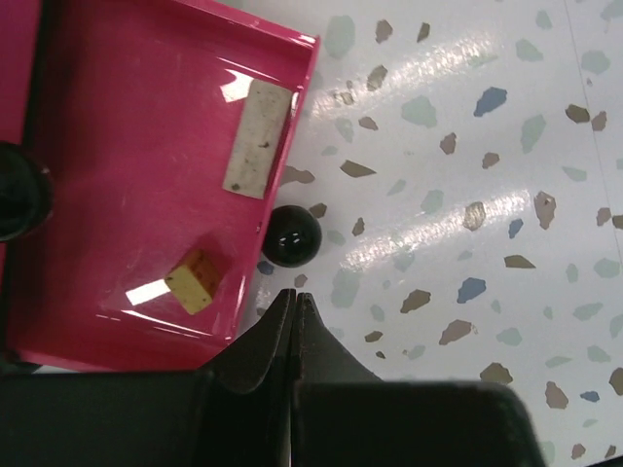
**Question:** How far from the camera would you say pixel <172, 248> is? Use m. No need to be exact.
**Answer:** 0.20

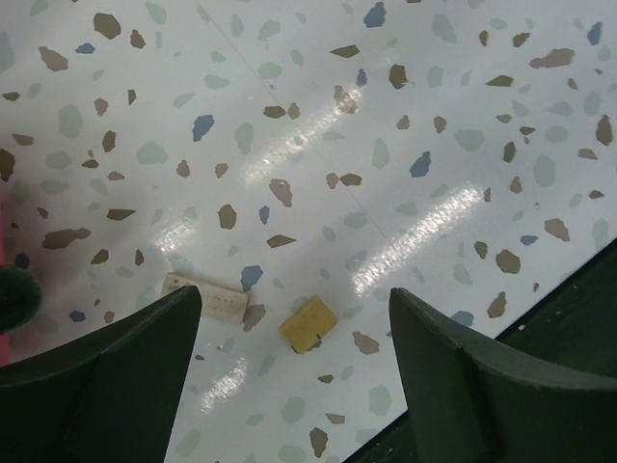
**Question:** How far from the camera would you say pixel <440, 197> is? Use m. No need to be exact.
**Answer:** 0.25

